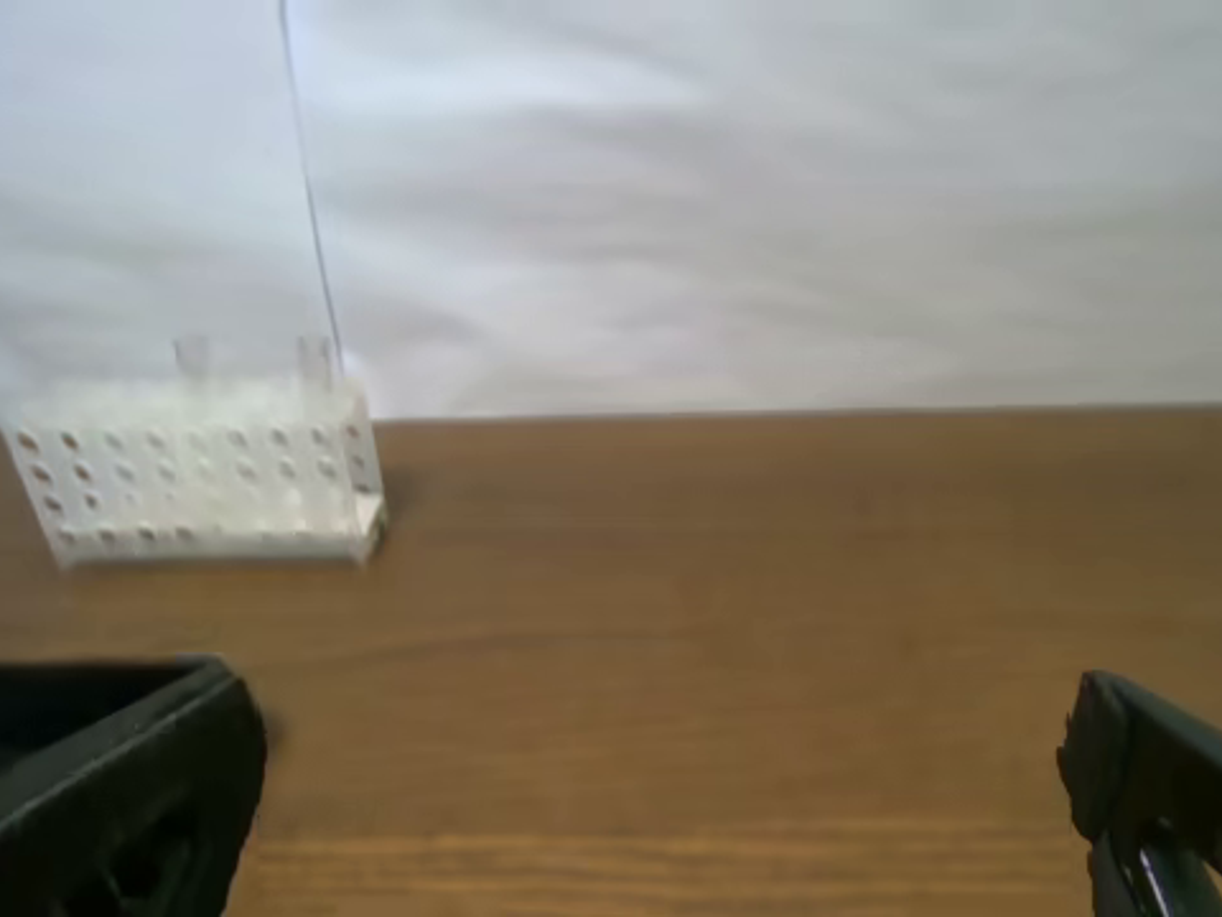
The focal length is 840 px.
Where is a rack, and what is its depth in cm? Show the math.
Pixel: (194, 477)
Opposite edges: (27, 488), (376, 447)
Apparent size = sqrt((376 - 27)**2 + (488 - 447)**2) = 351 px
True size ~ 18.9 cm
Distance = focal length * true size / apparent size = 840 * 18.9 / 351 = 45.2 cm
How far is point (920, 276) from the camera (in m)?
0.611
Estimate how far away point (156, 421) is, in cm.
44.4
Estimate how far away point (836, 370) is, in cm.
64.4
